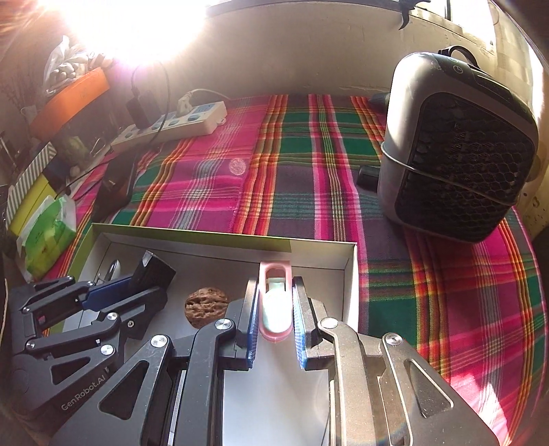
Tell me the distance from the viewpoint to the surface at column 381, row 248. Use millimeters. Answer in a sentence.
The surface at column 381, row 248 has a depth from the camera of 143 millimeters.
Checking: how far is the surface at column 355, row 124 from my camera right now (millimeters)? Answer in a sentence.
From the lens, the surface at column 355, row 124 is about 249 millimeters away.
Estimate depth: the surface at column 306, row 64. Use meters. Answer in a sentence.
From the viewpoint of this photo, the surface at column 306, row 64 is 0.301 meters away.
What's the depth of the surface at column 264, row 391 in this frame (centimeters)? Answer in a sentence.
In this image, the depth of the surface at column 264, row 391 is roughly 9.9 centimeters.
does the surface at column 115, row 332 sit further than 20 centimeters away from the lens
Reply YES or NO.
NO
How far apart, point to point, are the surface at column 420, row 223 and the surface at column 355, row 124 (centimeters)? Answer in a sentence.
Measured point to point, the surface at column 420, row 223 and the surface at column 355, row 124 are 18.6 centimeters apart.
